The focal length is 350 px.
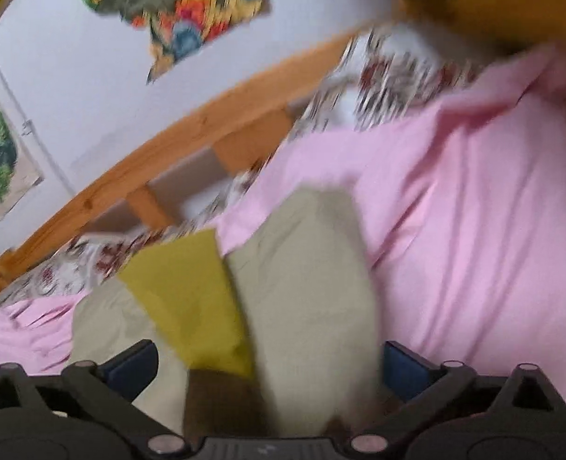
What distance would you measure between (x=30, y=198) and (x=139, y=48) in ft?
1.47

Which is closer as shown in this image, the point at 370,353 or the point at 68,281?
the point at 370,353

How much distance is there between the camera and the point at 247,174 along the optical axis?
47.7 cm

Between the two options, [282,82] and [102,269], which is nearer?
[282,82]

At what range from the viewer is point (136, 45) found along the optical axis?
477 millimetres

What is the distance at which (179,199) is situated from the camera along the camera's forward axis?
0.56 m

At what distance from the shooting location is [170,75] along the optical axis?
1.643ft

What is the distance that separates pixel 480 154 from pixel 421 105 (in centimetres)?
7.2

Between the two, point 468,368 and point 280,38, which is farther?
point 280,38

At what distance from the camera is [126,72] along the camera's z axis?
50.2 centimetres

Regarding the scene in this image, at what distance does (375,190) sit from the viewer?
0.19 meters

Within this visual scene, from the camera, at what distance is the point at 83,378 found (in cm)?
7.0

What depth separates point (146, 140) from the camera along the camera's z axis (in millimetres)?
559

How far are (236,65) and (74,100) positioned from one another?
32.1cm

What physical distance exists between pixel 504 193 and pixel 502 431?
14.2 centimetres

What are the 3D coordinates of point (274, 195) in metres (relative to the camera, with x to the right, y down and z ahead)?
(-0.008, -0.032, 0.316)

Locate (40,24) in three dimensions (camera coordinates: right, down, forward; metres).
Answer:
(-0.453, -0.410, 0.449)

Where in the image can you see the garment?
(310, 300)
